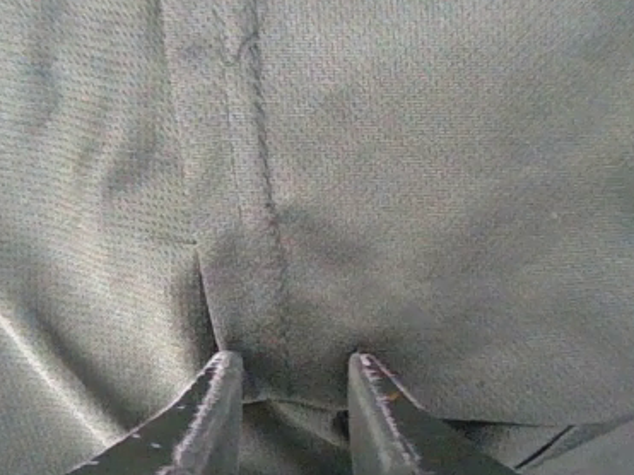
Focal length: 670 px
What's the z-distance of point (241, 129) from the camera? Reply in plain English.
The image puts point (241, 129) at a depth of 140 mm.
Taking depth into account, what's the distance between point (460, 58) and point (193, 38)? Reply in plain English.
The distance of point (460, 58) from point (193, 38) is about 55 mm.
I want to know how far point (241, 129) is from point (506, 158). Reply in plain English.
Straight-line distance, point (241, 129) to point (506, 158): 55 mm.
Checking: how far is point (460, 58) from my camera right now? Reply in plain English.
The estimated depth of point (460, 58) from the camera is 138 mm.
